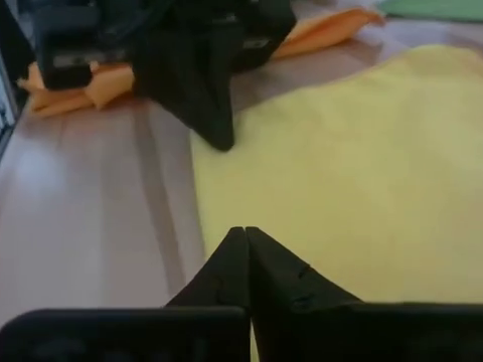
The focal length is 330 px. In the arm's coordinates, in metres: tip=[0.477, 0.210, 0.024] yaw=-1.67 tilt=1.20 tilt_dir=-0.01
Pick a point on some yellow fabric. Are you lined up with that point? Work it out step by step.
Yellow fabric: at (374, 169)
Where the gripper would land if it went straight down: (257, 296)
Error right in the picture ≈ 0.068 m
Error up in the picture ≈ 0.062 m
Picture right, in the arm's axes = (cos(yaw), sin(yaw)) = (cos(-1.67), sin(-1.67)) = (-0.099, -0.995)
Picture up, in the arm's axes = (-sin(yaw), cos(yaw)) = (0.995, -0.099)
Move = error right × picture right + error up × picture up = 0.068 × (-0.099, -0.995) + 0.062 × (0.995, -0.099) = (0.055, -0.074) m
Target = tip + move = (0.477, 0.210) + (0.055, -0.074) = (0.532, 0.136) m
Length of the move = √(0.055² + (-0.074)²) = 0.092 m
Lined up (within 0.02 m)? 0.092 ≥ 0.02, so no
